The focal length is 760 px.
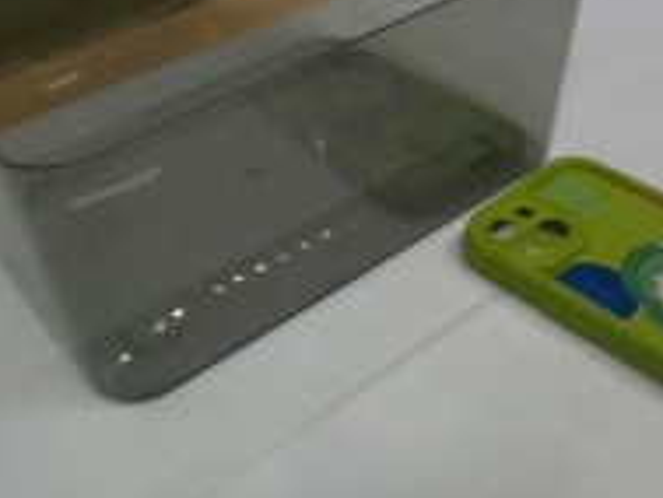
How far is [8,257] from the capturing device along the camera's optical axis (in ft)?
0.890

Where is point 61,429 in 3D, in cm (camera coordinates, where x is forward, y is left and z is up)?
(24.5, 9.0, -6.0)

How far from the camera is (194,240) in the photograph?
227 millimetres

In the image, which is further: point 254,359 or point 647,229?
point 647,229

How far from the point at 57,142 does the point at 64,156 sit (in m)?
0.013

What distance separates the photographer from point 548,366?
0.850 ft

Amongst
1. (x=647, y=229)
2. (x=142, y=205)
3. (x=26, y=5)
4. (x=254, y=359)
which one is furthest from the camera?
(x=26, y=5)

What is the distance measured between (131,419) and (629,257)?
185 mm

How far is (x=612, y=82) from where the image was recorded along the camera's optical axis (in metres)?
0.392

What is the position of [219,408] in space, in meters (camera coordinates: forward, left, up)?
(0.250, 0.038, -0.053)

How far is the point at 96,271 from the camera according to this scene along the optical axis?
0.694 feet

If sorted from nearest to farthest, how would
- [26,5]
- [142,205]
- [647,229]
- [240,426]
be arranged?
[142,205]
[240,426]
[647,229]
[26,5]

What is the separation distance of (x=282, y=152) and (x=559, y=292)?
0.362 ft

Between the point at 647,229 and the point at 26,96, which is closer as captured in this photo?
the point at 647,229

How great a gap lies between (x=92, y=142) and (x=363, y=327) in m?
0.182

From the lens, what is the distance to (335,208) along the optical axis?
0.860ft

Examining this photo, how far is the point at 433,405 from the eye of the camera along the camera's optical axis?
24.8 cm

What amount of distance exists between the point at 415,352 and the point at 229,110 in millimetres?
108

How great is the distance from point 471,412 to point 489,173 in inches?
4.31

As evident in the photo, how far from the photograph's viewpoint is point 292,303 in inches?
10.75

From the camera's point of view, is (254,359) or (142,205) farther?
(254,359)

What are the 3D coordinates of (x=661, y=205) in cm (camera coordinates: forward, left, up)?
(30.3, -12.7, 1.7)

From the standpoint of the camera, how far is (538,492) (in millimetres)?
224
